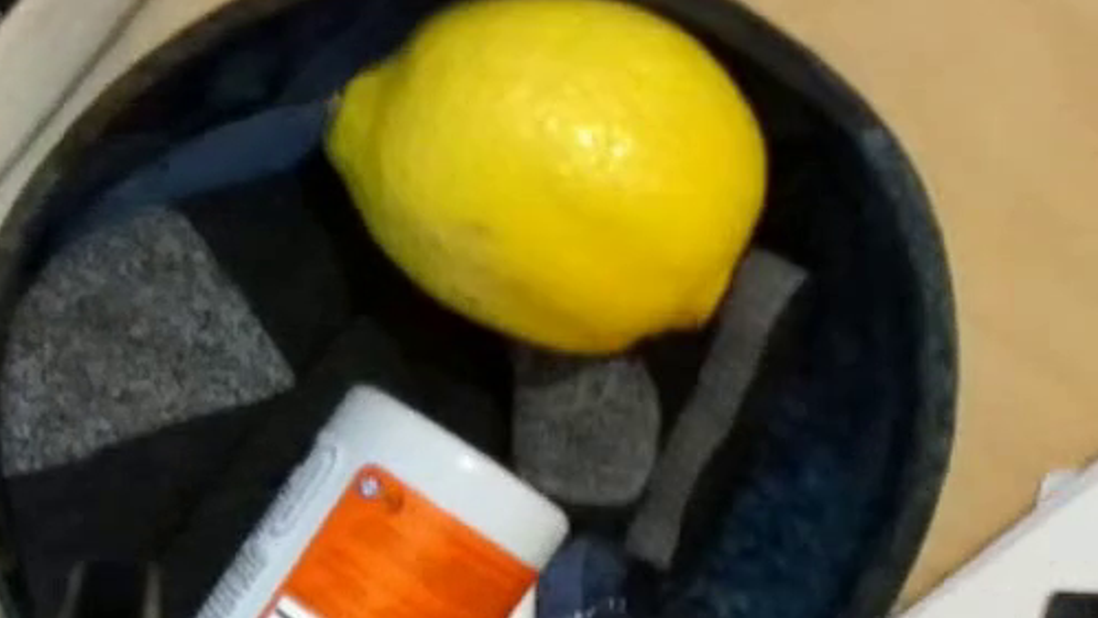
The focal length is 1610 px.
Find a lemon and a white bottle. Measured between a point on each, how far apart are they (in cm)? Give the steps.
Lemon: at (549, 133), depth ≈ 26.5 cm
White bottle: at (392, 555), depth ≈ 31.0 cm
Difference across the image ≈ 7.6 cm
Depth difference = 31.0 - 26.5 = 4.5 cm
Distance = sqrt(difference across the image^2 + depth difference^2) = sqrt(7.6^2 + 4.5^2) = 8.8 cm
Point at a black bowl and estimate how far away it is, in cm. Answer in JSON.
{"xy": [795, 566], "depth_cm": 33.9}
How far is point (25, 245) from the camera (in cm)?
29.5
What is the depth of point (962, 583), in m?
0.382
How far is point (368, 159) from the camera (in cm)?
29.0
